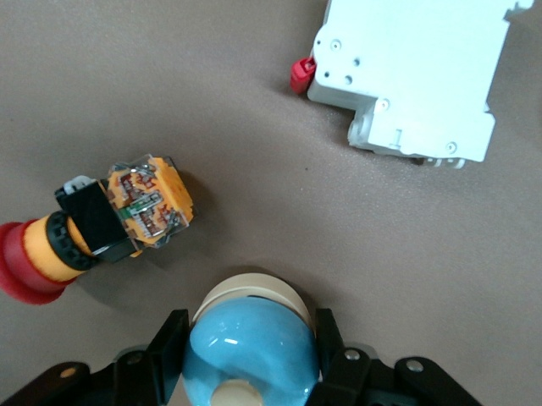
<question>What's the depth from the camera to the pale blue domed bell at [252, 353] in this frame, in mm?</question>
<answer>121 mm</answer>
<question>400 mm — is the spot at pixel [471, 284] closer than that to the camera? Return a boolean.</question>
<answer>true</answer>
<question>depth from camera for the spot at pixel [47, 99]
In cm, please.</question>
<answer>14.9 cm</answer>
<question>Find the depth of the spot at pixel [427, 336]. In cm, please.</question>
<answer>16.4 cm</answer>
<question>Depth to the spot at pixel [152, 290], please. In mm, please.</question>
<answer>162 mm</answer>
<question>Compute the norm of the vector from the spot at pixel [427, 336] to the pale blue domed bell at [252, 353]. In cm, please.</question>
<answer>9.6 cm</answer>
